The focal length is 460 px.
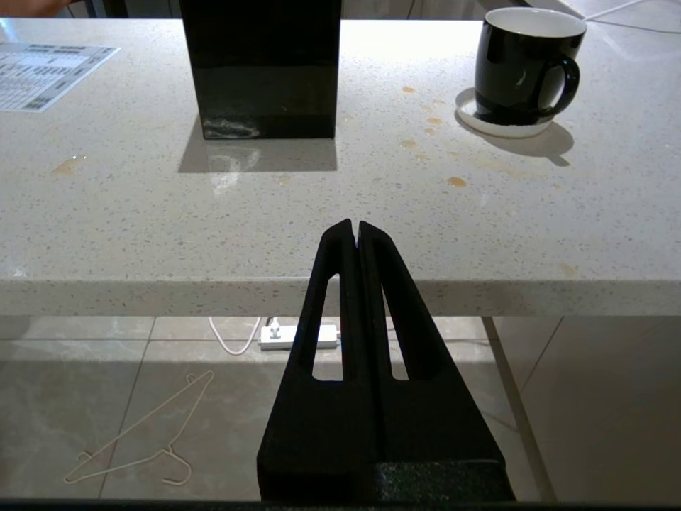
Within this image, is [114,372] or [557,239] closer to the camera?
[557,239]

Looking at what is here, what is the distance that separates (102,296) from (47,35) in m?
0.597

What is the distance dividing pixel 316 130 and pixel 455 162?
0.140 meters

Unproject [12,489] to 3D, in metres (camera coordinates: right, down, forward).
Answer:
(-0.751, 0.535, 1.007)

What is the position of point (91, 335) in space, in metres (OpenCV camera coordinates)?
(-0.738, 0.237, 1.332)

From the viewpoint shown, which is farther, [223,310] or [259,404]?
[259,404]

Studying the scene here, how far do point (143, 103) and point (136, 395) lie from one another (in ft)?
3.021

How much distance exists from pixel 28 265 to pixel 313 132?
27.9 centimetres

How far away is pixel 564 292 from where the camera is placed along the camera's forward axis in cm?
34.5

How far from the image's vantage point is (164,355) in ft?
4.224

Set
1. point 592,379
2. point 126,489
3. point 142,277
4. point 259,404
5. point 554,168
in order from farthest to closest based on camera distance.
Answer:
point 259,404, point 126,489, point 592,379, point 554,168, point 142,277

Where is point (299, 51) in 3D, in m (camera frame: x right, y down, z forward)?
(-0.037, -0.180, 0.410)

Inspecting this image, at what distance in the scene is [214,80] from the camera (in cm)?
42.3

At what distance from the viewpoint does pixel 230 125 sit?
1.495ft

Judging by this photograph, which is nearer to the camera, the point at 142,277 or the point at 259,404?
the point at 142,277

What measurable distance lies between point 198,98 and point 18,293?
230 mm

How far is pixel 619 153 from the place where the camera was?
0.475 meters

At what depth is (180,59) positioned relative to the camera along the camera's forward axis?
0.627 m

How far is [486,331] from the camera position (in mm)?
1398

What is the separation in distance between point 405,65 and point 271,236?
39.0 cm

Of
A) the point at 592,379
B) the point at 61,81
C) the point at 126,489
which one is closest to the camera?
the point at 61,81

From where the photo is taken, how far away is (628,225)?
39.0 cm

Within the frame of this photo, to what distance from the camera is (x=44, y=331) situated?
4.390 ft
